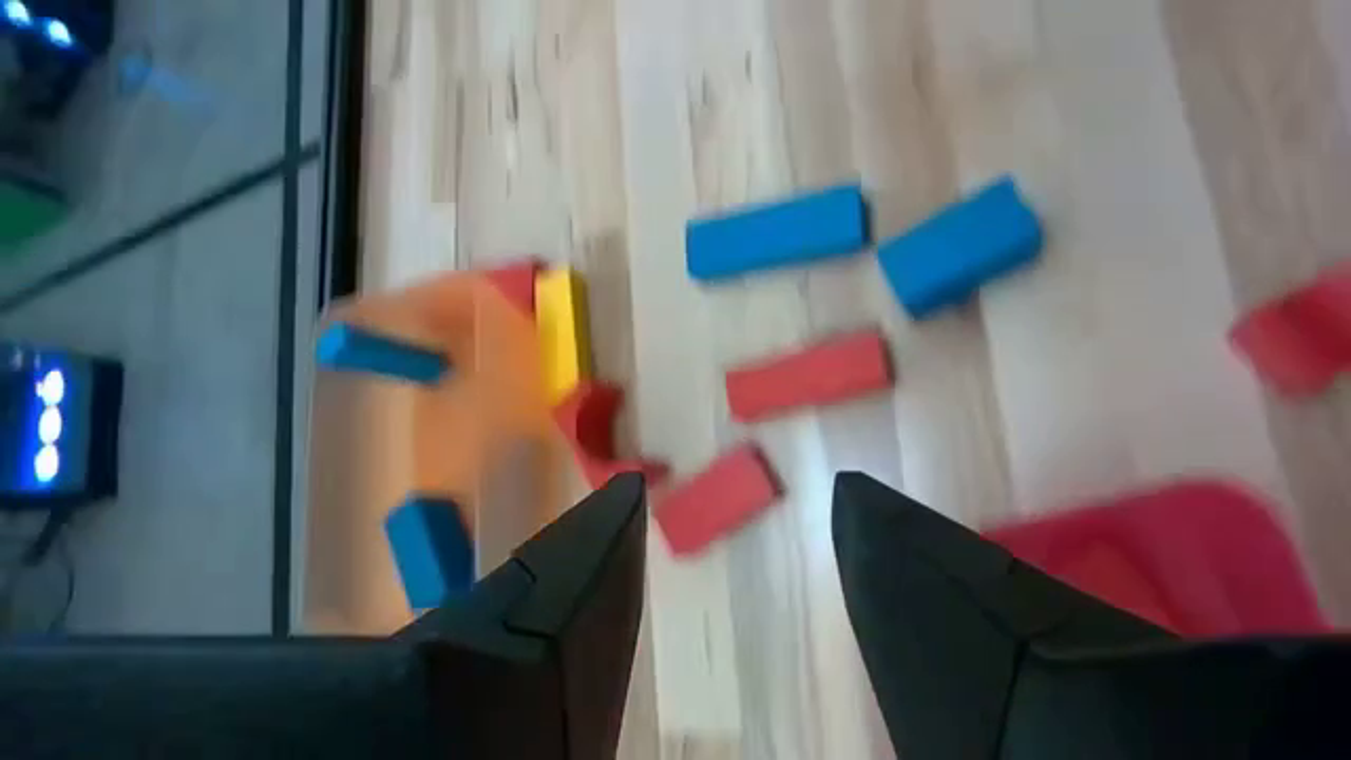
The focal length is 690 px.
Which direction, right or left, would the yellow block @ (560,288) need to go to end up on the other side of the red block @ (836,370) as seen by the camera?
Right.
On the horizontal interval spanning the centers of the yellow block @ (560,288) and the blue block @ (798,231), which end, left or right, is the blue block @ (798,231) at?
Right.
